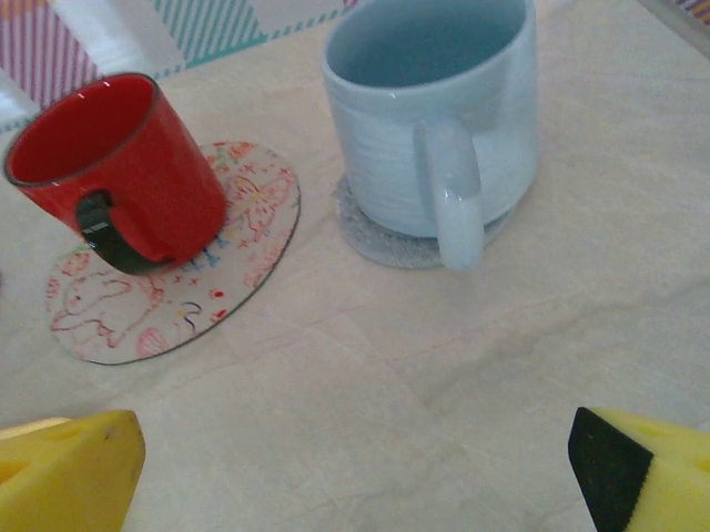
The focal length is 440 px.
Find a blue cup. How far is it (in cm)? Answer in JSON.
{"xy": [452, 183], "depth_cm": 15.5}
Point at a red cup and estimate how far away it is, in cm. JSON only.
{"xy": [109, 161], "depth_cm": 20.1}
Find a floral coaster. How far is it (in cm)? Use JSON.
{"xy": [112, 316], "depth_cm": 26.2}
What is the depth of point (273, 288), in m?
0.244
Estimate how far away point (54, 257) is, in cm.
31.2
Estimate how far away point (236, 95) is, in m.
0.373
